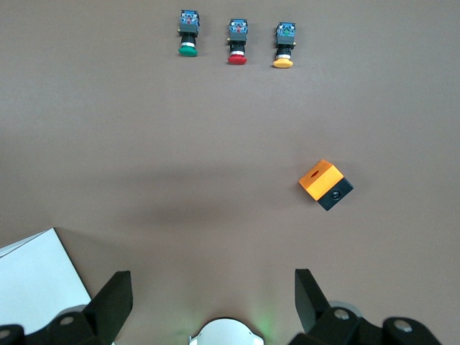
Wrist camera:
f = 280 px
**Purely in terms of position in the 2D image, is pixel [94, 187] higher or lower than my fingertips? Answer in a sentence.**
Pixel [94, 187] is higher in the 2D image.

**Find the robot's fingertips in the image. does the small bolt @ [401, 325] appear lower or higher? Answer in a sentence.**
The small bolt @ [401, 325] is lower in the image.

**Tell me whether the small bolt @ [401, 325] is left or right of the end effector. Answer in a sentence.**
Horizontally, the small bolt @ [401, 325] is offset from the gripper to the right.

